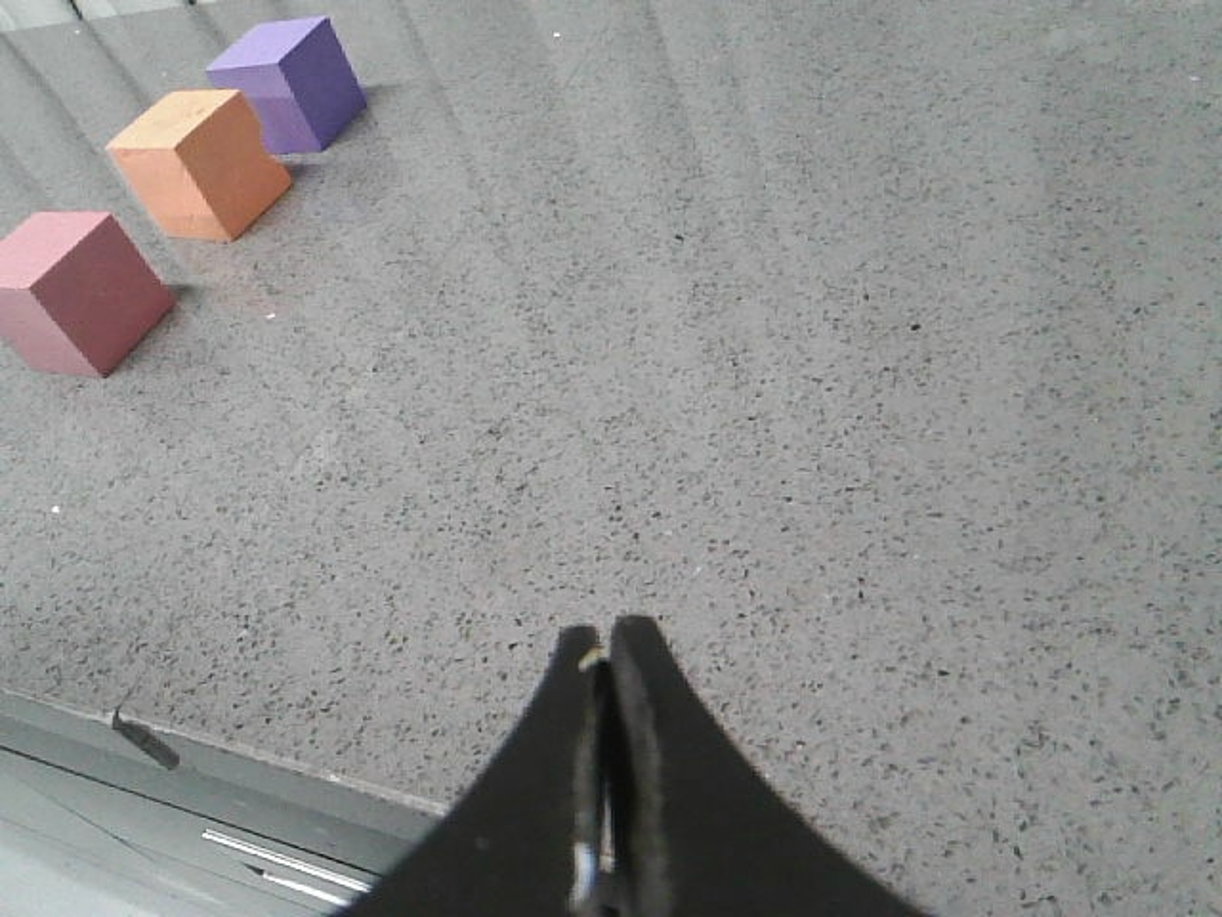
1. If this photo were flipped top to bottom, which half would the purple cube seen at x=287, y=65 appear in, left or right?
left
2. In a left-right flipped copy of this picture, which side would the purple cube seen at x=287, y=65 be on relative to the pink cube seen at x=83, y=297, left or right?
left
